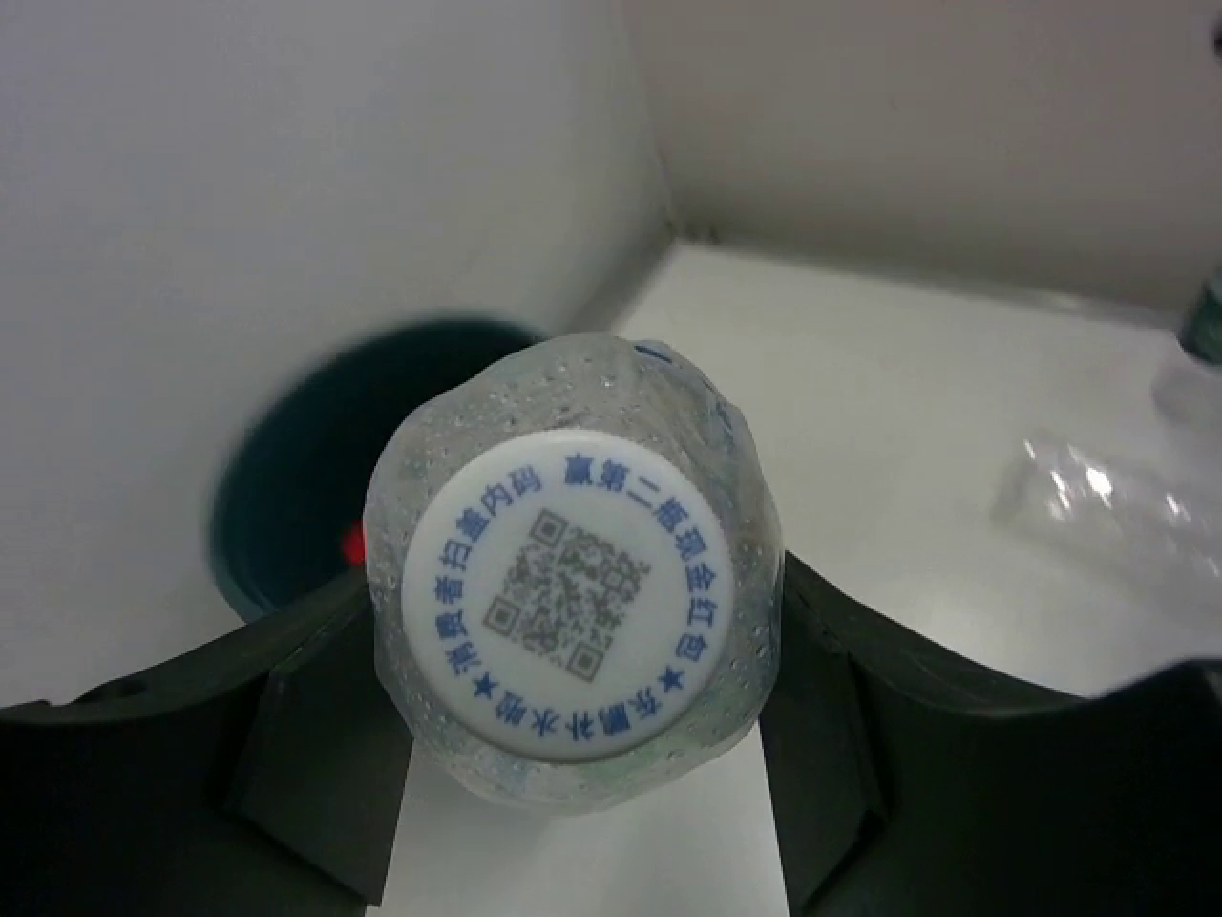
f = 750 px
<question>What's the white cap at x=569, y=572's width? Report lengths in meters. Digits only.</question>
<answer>0.043</answer>
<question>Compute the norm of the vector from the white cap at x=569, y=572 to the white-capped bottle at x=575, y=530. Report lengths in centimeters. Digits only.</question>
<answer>0.5</answer>
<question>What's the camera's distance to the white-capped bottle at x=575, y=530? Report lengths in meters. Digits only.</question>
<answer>0.096</answer>
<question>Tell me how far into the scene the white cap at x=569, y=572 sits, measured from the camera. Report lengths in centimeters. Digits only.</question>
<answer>9.6</answer>
